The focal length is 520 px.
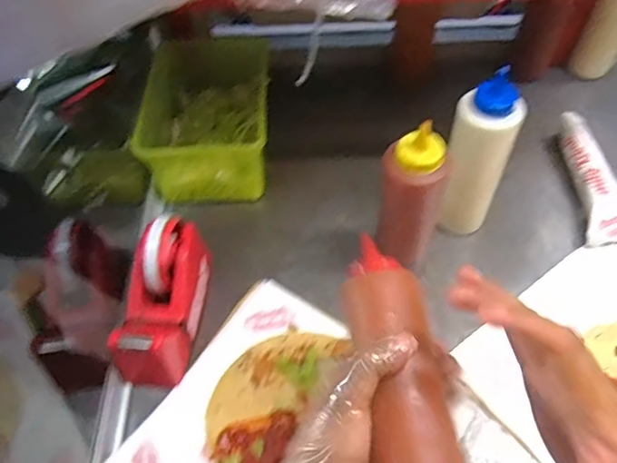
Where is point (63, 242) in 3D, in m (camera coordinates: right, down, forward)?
(-0.245, 0.011, 0.522)

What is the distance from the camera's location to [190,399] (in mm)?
513

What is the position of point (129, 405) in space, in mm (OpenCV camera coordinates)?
(-179, 173, 521)

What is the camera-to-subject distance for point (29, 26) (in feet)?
3.976

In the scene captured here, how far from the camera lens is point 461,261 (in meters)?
0.618

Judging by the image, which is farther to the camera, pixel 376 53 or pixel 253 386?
pixel 376 53

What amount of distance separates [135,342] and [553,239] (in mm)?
491

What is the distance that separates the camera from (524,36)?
780mm

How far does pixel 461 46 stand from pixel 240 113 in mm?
363

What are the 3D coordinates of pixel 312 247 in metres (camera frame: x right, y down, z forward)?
(0.005, 0.019, 0.618)

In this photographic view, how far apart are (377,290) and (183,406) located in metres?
0.251

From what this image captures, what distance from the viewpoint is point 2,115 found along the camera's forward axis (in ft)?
3.838

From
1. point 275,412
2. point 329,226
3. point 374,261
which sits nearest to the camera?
point 374,261

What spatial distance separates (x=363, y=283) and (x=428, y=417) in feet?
0.338

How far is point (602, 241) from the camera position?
1.962 ft

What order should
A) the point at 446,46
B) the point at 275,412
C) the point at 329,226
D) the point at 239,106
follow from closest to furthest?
1. the point at 275,412
2. the point at 329,226
3. the point at 239,106
4. the point at 446,46

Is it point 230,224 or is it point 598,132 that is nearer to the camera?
point 230,224

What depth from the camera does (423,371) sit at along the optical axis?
1.147ft

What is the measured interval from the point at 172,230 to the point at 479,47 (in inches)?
21.87

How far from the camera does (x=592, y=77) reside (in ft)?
2.642

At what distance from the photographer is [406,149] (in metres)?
0.452

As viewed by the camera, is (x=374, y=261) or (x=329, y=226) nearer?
(x=374, y=261)

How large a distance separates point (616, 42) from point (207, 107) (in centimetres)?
60.9
